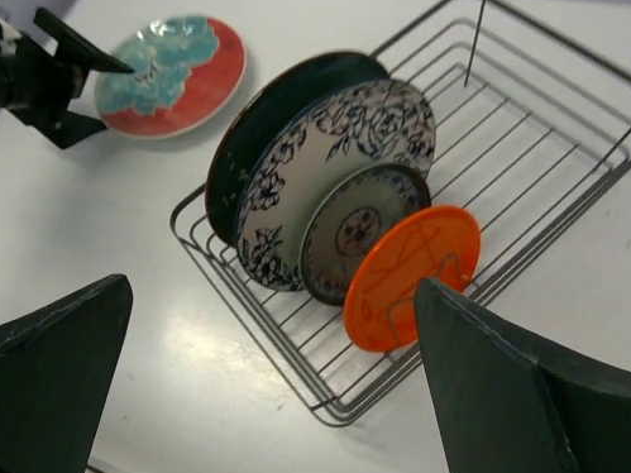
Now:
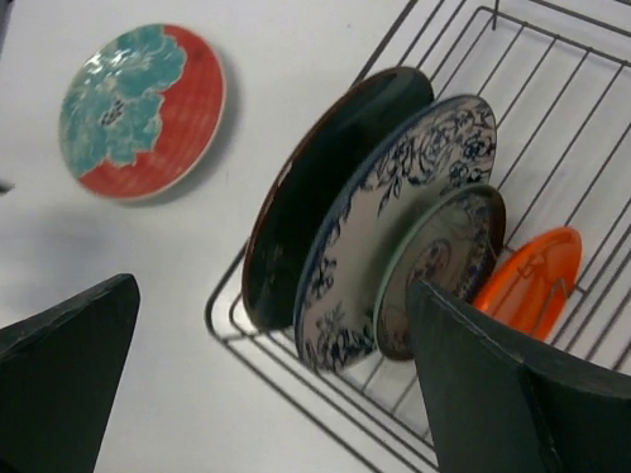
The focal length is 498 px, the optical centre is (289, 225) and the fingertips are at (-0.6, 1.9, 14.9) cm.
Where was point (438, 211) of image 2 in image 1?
[372, 173]
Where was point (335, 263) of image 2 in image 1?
[284, 183]
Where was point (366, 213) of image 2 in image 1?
[316, 151]
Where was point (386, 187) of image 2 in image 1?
[337, 138]
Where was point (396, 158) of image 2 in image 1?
[349, 117]
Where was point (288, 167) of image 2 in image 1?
[259, 95]
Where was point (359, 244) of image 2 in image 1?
[307, 179]
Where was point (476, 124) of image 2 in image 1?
[419, 122]
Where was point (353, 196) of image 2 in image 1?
[309, 128]
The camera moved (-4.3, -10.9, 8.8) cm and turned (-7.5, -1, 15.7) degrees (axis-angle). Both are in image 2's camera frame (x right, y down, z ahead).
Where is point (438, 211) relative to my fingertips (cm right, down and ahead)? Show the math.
Same point in image 1: (372, 173)
Lens distortion: small
With the camera's turn undone = (372, 173) rotated by (7.5, 1, -15.7) degrees = (356, 84)
Disparity in y = 84 - 211 = -127 px
Pixels from centre = 84 - 225 = -141 px
Depth = (focal length * move down - pixels from centre * move ahead) / disparity = (498 * (-10.9) - (-141) * 8.8) / (-127) = (-5428.2 - (-1240.8)) / (-127) = -4187.4 / (-127) = 33.0 cm
Right of the camera = (x - centre x) * depth / focal length = (438 - 289) * 33.0 / 498 = 9.9 cm
Down from the camera = (y - centre y) * depth / focal length = (211 - 225) * 33.0 / 498 = -0.9 cm
From the fingertips = (right, down, depth) - fingertips = (9.9, -0.9, 33.0) - (-0.6, 1.9, 14.9) = (10.5, -2.8, 18.1) cm
Between the fingers? no
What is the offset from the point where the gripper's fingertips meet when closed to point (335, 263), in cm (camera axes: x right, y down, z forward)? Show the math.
Same point in image 1: (284, 183)
Lens distortion: small
With the camera's turn undone = (284, 183) rotated by (7.5, 1, -15.7) degrees = (272, 119)
Disparity in y = 119 - 263 = -144 px
Pixels from centre = 119 - 225 = -106 px
Depth = (focal length * move down - pixels from centre * move ahead) / disparity = (498 * (-10.9) - (-106) * 8.8) / (-144) = (-5428.2 - (-932.8)) / (-144) = -4495.4 / (-144) = 31.2 cm
Right of the camera = (x - centre x) * depth / focal length = (335 - 289) * 31.2 / 498 = 2.9 cm
Down from the camera = (y - centre y) * depth / focal length = (263 - 225) * 31.2 / 498 = 2.4 cm
From the fingertips = (right, down, depth) - fingertips = (2.9, 2.4, 31.2) - (-0.6, 1.9, 14.9) = (3.5, 0.5, 16.3) cm
Between the fingers? no
